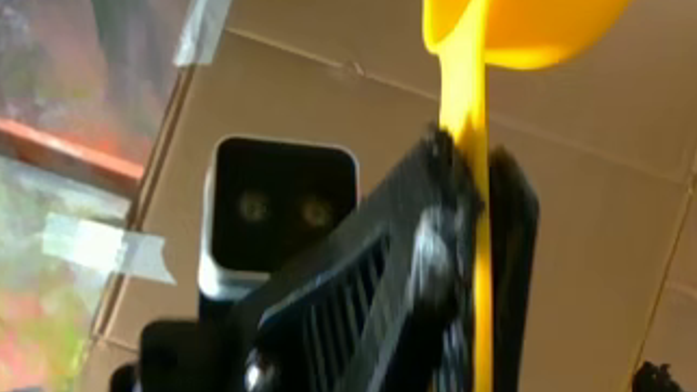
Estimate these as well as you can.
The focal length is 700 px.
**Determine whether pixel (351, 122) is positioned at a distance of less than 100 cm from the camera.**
yes

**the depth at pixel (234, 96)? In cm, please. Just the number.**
81.4

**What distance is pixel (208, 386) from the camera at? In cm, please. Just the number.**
14.8

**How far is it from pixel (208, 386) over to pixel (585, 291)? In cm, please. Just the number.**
70.8

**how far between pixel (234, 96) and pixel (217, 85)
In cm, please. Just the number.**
2.4

